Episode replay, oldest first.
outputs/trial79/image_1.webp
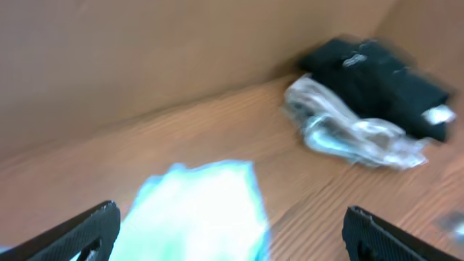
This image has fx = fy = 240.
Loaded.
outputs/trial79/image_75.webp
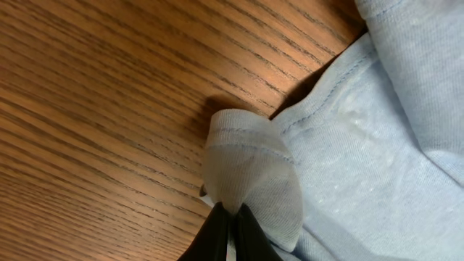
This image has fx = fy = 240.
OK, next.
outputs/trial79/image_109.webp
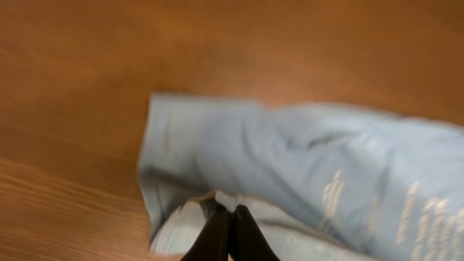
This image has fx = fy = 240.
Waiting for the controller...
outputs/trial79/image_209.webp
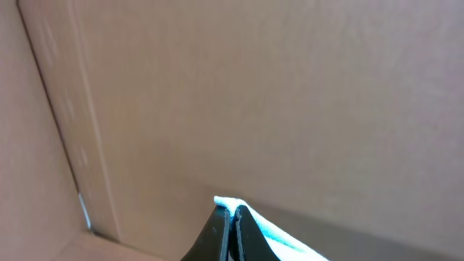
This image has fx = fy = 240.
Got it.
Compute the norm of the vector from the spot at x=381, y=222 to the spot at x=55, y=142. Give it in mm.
My estimate is 588 millimetres.
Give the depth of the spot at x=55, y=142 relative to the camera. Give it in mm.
The camera is 447 millimetres from the spot at x=55, y=142.
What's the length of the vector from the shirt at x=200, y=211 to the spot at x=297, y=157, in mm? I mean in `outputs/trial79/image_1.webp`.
Straight line: 210 millimetres.
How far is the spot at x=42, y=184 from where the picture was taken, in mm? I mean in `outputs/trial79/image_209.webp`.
About 445 millimetres from the camera.
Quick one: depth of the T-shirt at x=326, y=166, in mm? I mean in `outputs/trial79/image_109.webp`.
I'd say 307 millimetres.
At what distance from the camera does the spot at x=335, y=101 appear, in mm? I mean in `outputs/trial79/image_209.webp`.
It's roughly 281 millimetres from the lens.
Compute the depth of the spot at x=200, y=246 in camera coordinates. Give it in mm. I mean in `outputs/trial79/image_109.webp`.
The spot at x=200, y=246 sits about 61 millimetres away.
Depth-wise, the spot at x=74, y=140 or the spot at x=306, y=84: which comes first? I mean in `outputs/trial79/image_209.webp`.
Going with the spot at x=306, y=84.
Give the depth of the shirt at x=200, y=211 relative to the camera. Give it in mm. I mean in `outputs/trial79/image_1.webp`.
Depth: 344 millimetres.
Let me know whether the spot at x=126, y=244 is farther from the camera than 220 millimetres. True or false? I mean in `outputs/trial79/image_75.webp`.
false
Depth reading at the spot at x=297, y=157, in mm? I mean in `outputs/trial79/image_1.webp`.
Estimated at 447 millimetres.
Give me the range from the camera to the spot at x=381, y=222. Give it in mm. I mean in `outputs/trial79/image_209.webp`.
Approximately 363 millimetres.
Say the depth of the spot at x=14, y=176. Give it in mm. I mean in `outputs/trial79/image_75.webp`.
Looks like 118 millimetres.
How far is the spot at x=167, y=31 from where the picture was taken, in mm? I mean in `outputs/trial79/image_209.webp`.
About 284 millimetres.
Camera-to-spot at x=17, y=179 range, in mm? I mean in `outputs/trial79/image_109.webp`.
Roughly 253 millimetres.
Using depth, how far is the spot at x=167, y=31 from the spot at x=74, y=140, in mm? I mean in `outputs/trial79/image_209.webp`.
About 297 millimetres.
